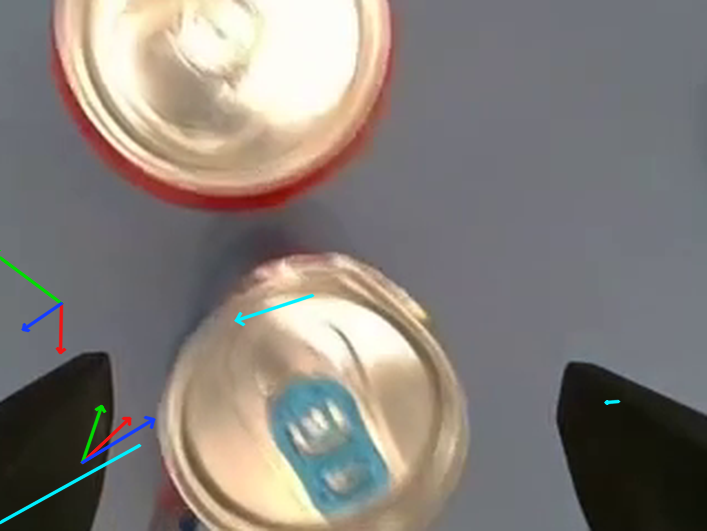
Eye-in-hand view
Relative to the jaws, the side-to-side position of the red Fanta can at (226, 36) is 0.8 inches to the left.
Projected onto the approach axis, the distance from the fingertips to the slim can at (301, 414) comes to 0.7 inches.
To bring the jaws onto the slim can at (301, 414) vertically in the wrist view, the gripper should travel 0.6 inches down.
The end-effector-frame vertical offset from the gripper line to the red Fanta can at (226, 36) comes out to 2.0 inches up.
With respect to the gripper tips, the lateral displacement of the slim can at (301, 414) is 0.2 inches to the left.
